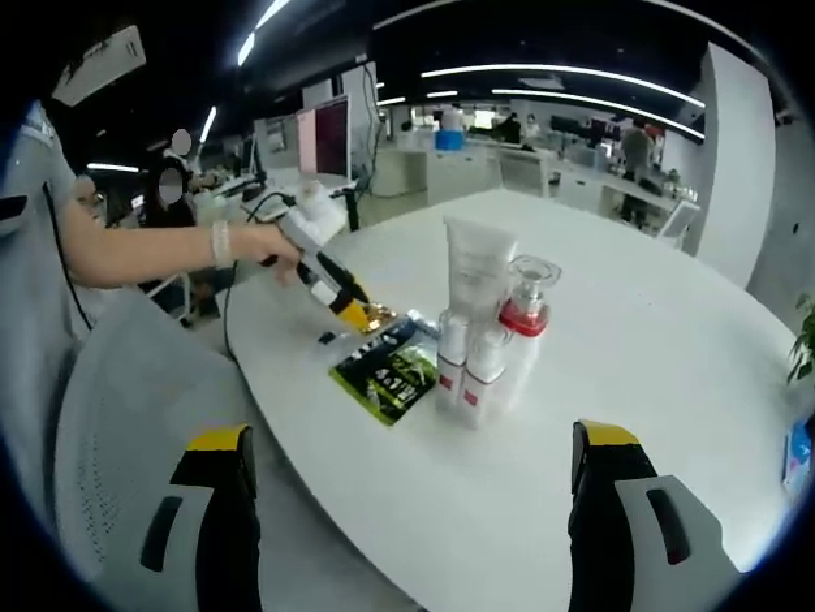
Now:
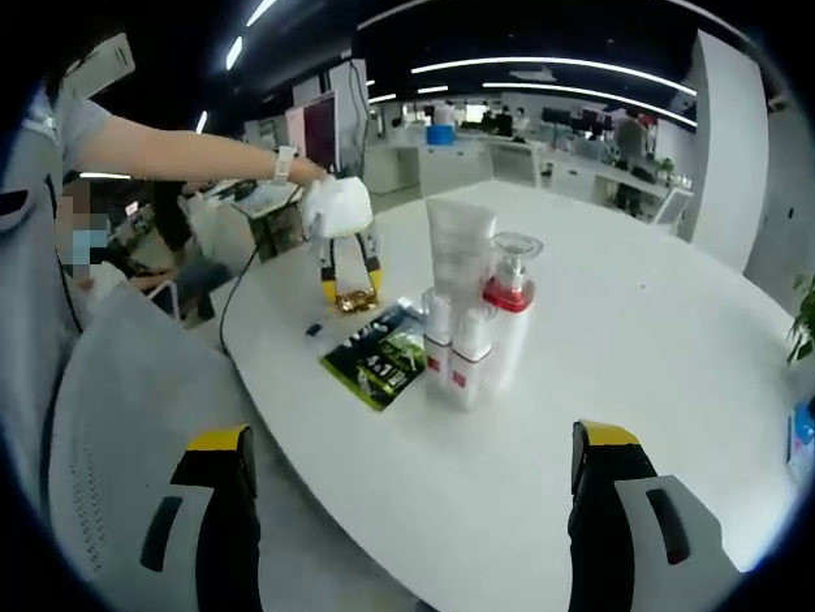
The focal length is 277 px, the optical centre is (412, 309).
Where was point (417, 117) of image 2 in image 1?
[425, 121]
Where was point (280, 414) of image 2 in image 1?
[288, 425]
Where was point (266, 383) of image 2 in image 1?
[274, 392]
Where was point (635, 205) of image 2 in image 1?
[641, 216]
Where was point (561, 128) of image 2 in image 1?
[569, 136]
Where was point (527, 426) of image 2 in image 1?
[534, 443]
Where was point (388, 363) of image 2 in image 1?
[398, 377]
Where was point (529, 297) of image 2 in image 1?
[544, 321]
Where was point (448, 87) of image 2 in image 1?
[457, 92]
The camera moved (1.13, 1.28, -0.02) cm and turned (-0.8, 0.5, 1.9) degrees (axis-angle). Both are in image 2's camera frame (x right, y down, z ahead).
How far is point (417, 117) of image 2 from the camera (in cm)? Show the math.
Same point in image 1: (425, 121)
Lens distortion: too large to triangulate
Estimated depth: about 406.7 cm
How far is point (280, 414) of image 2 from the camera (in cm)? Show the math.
Same point in image 1: (288, 425)
Lens distortion: too large to triangulate
Estimated depth: about 26.7 cm
